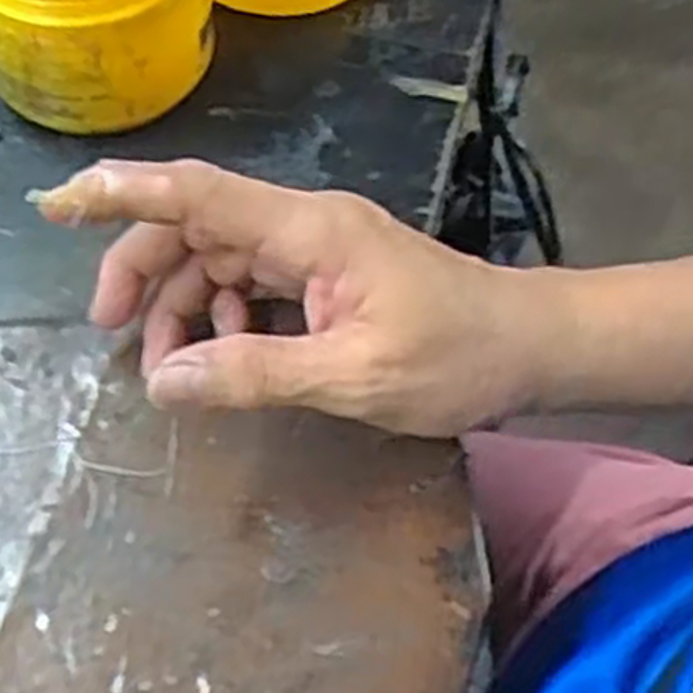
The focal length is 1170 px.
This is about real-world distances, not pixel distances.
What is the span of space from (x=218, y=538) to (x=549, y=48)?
118.6cm

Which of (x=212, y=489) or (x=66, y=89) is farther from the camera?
(x=66, y=89)

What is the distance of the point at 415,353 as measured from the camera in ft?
1.09

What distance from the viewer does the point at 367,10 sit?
19.83 inches

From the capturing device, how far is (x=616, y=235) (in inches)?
50.73

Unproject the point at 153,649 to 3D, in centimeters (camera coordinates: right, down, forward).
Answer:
(-5.6, 8.6, 34.3)

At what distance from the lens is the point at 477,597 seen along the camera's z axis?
0.36m

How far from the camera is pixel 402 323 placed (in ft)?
1.09

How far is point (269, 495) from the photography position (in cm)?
37.1

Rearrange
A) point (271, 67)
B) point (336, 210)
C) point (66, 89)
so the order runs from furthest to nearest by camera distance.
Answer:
point (271, 67) → point (66, 89) → point (336, 210)

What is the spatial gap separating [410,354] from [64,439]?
0.387ft

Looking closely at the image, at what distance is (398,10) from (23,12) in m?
0.18

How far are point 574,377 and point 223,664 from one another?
0.424 feet

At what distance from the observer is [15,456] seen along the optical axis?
37.0 centimetres

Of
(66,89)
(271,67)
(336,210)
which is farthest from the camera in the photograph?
(271,67)

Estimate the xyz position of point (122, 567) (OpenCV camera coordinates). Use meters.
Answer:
(-0.067, 0.065, 0.354)

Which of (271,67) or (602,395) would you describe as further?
(271,67)

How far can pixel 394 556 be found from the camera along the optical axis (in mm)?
361

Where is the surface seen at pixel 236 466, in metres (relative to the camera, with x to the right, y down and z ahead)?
(-0.035, 0.037, 0.375)

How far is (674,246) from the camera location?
129.9 centimetres

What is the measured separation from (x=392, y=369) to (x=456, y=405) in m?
0.02

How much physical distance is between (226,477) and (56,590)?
62 millimetres
